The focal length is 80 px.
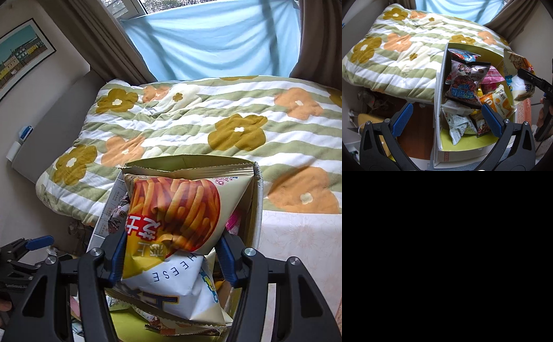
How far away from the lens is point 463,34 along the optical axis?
0.763m

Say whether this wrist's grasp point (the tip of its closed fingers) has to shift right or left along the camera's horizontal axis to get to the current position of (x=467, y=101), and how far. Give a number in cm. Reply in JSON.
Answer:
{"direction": "right", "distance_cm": 5.1}

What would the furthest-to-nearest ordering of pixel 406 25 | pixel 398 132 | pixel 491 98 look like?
pixel 406 25 > pixel 491 98 > pixel 398 132

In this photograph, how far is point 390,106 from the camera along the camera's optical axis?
2.564 ft

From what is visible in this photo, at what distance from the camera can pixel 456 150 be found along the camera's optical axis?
144mm

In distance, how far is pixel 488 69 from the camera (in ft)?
0.605

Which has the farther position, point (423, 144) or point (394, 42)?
point (423, 144)

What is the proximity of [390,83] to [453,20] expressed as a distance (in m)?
0.986

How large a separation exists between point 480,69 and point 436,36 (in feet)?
2.169

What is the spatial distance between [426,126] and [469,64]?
871 mm

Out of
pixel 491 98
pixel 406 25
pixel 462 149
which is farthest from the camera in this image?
pixel 406 25

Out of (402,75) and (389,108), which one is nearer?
(402,75)

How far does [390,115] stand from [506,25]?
2.159m

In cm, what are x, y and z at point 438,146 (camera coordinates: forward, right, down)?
(14.0, -2.2, 14.9)

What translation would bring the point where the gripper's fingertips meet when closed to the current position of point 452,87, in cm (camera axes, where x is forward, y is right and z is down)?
(8.7, 1.2, -1.8)

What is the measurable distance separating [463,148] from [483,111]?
14.0 cm

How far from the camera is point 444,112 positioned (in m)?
0.223

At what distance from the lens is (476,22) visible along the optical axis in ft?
3.484

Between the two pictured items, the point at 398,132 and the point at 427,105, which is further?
the point at 427,105

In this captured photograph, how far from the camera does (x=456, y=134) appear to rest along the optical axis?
0.185 m

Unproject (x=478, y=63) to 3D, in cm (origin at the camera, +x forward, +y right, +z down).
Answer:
(19.5, 7.9, -4.6)

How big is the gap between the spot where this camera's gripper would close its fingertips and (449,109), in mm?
89

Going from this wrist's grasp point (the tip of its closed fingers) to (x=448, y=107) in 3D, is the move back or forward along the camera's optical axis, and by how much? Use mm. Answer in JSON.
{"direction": "forward", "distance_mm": 78}

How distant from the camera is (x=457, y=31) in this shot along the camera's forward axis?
76.6 centimetres

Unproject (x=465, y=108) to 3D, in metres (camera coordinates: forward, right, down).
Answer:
(0.210, 0.049, 0.076)

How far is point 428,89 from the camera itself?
47.9 cm

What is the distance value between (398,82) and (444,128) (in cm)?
40.1
